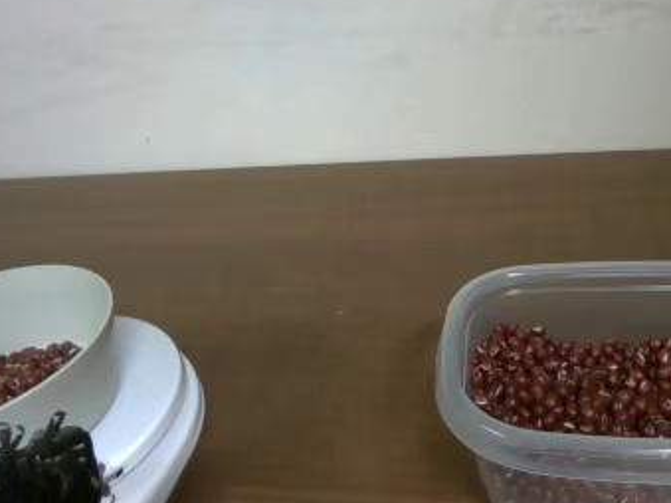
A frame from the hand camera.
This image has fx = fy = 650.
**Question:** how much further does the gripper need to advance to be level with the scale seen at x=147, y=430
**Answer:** About 155 millimetres along the axis.

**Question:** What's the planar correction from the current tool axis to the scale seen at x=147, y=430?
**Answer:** It's 124 millimetres left and 133 millimetres down in the gripper's frame.

